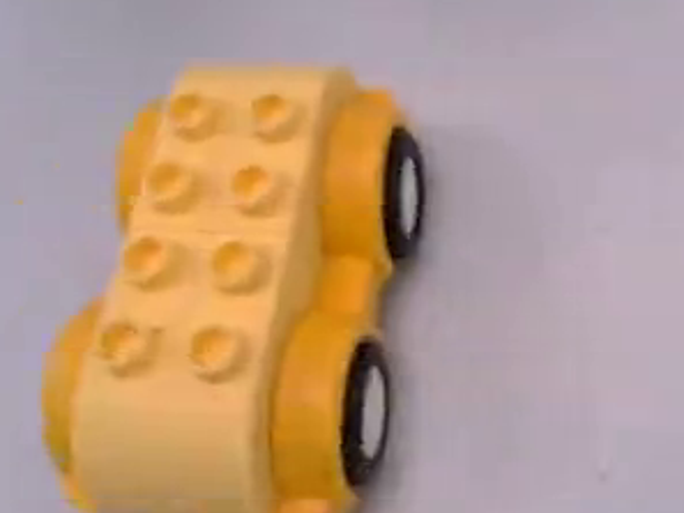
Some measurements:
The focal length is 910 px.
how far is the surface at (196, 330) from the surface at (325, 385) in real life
0.9 in.
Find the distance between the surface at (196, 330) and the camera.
6.2 in.
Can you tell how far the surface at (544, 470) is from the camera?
6.8 in.
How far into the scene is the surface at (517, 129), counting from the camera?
8.3 in.
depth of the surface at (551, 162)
8.1 in.
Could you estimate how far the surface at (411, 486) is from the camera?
7.0 in.
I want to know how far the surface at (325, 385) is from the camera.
6.2 in.
